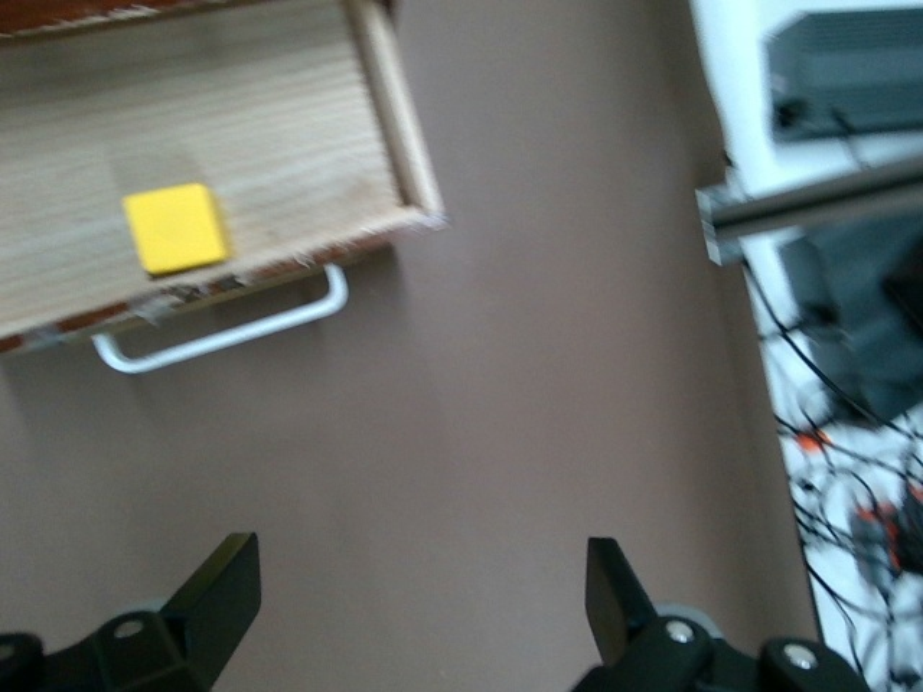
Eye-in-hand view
<question>Would you mind estimating how wide the yellow block is? I need it in millimeters. Roughly is fine. Reply in plain English.</question>
<answer>About 50 millimetres, judging by the image.</answer>
<question>What's the z-distance of the yellow block from the camera? I need it in millimeters. Roughly is fine. Reply in plain English.</question>
<answer>Roughly 336 millimetres.</answer>
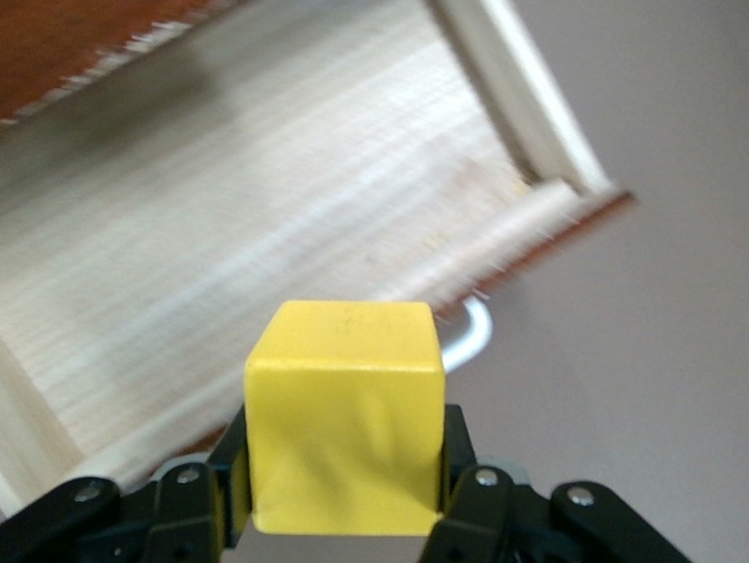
<question>What's the z-distance of the yellow block from the camera? I need it in millimeters. Roughly is fine. Reply in plain English.</question>
<answer>Roughly 123 millimetres.</answer>
